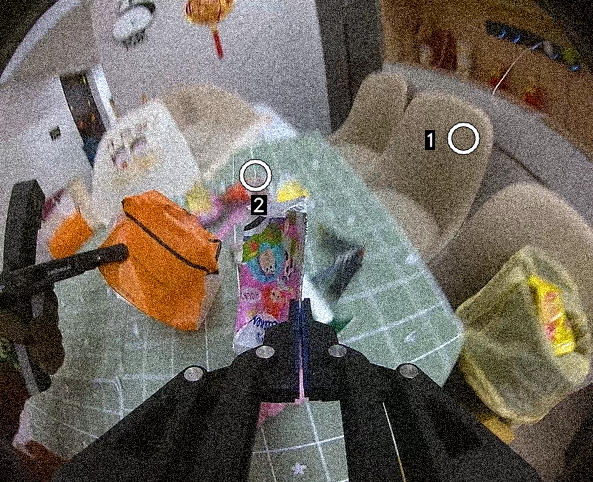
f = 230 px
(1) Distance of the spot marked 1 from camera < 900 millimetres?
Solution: Yes
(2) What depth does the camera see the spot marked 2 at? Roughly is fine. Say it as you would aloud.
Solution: Four hundred fifty-seven millimetres
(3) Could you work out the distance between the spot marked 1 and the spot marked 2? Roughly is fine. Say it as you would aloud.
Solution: Six hundred forty-six millimetres
